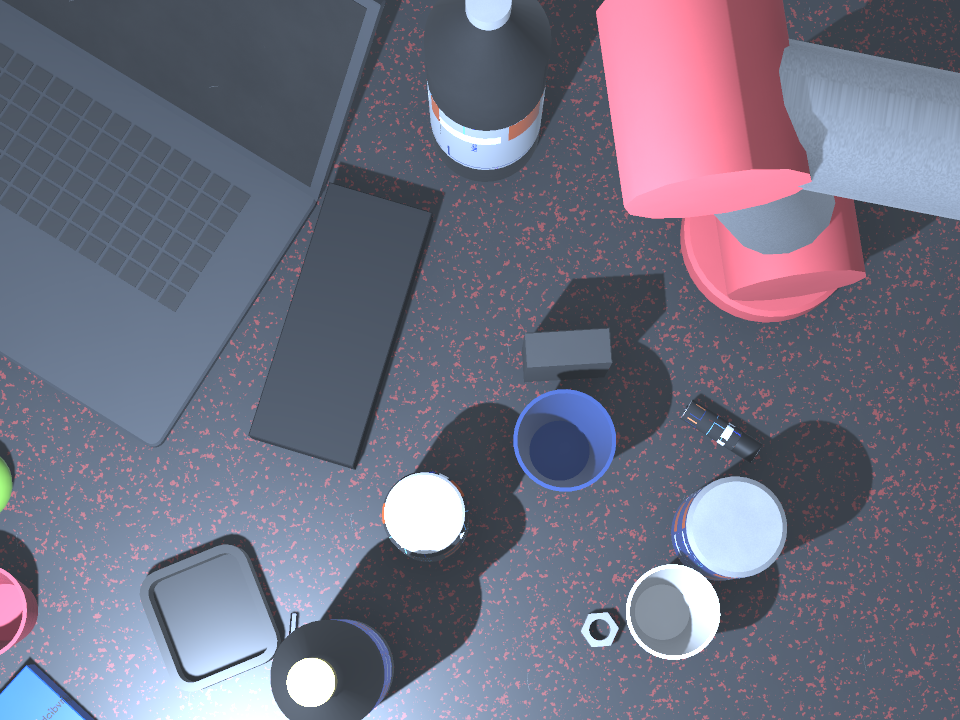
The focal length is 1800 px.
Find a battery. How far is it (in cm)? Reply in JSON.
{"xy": [721, 431], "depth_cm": 141.8}
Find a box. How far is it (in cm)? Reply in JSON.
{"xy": [341, 326], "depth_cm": 141.5}
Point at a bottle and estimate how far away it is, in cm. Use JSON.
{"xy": [331, 671], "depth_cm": 111.2}
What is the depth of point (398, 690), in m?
1.406
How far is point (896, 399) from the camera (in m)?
1.440
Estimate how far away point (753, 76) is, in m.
0.963
